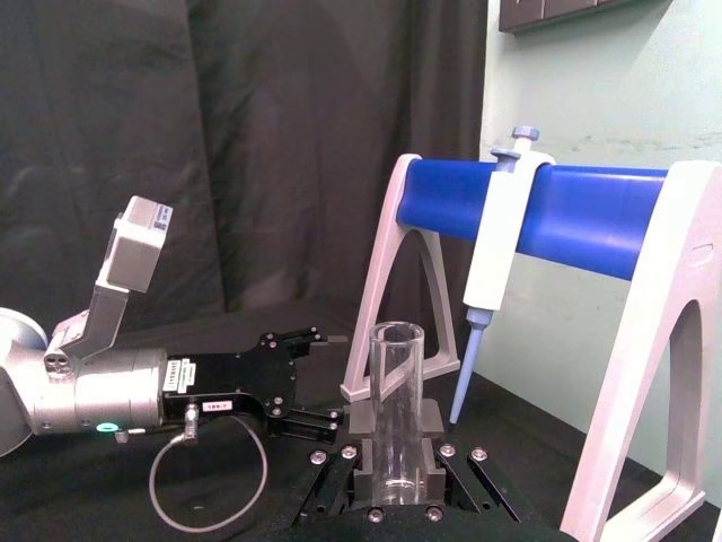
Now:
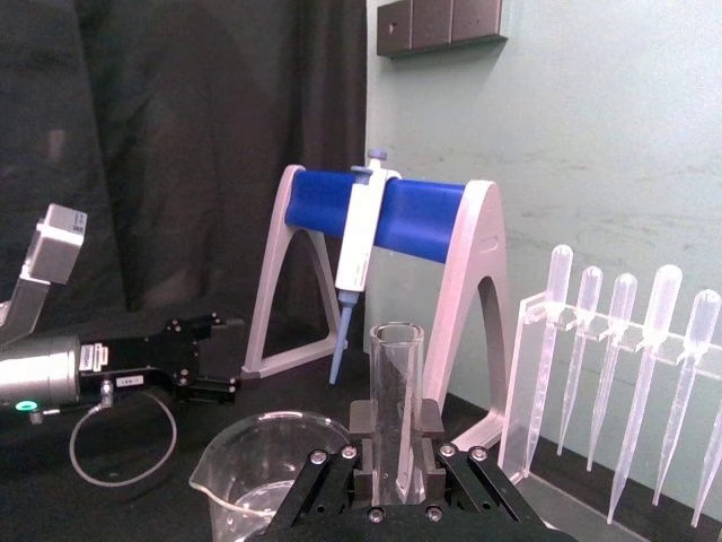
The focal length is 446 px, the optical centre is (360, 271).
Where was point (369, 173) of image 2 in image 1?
[516, 157]
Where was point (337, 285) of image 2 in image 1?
[466, 300]
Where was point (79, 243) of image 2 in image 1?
[159, 243]
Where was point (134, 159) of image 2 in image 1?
[237, 155]
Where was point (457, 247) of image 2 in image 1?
[653, 257]
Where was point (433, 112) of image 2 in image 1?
[567, 93]
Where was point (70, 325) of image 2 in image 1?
[168, 325]
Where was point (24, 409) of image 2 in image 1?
[105, 430]
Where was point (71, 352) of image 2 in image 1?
[155, 369]
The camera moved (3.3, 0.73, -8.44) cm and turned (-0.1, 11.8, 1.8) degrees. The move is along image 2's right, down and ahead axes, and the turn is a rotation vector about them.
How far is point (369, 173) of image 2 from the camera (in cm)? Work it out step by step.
In image 1: (516, 157)
Lens distortion: small
With the camera's turn undone = (516, 157) rotated by (0.1, -11.8, -1.8) degrees = (415, 158)
Shift in x = 415 - 369 = 46 px
Pixels from centre = 415 - 360 = 55 px
Depth = (focal length * move right - pixels from centre * move ahead) / shift = (446 * 3.3 - 55 * (-8.44)) / 46 = (1471.8 - (-464.2)) / 46 = 1936 / 46 = 42.1 cm
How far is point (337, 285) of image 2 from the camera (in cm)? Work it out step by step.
In image 1: (466, 300)
Lens distortion: small
With the camera's turn undone = (466, 300) rotated by (0.1, -11.8, -1.8) degrees = (373, 297)
Shift in x = 373 - 337 = 36 px
Pixels from centre = 373 - 360 = 13 px
Depth = (focal length * move right - pixels from centre * move ahead) / shift = (446 * 3.3 - 13 * (-8.44)) / 36 = (1471.8 - (-109.72)) / 36 = 1581.52 / 36 = 43.9 cm
